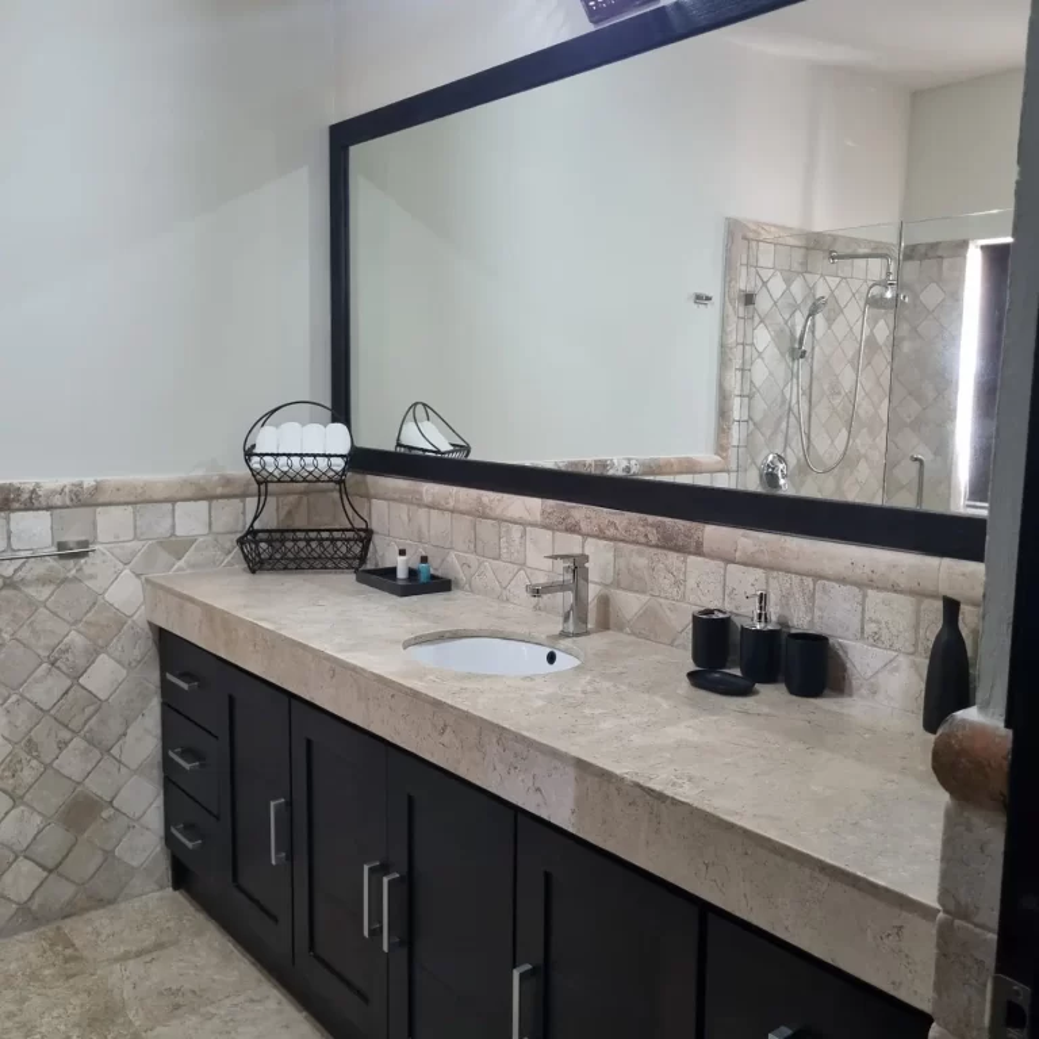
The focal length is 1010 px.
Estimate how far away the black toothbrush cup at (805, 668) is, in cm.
168.3
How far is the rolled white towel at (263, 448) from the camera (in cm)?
271.3
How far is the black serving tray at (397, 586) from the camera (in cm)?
253.7
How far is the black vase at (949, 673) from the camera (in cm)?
146.5
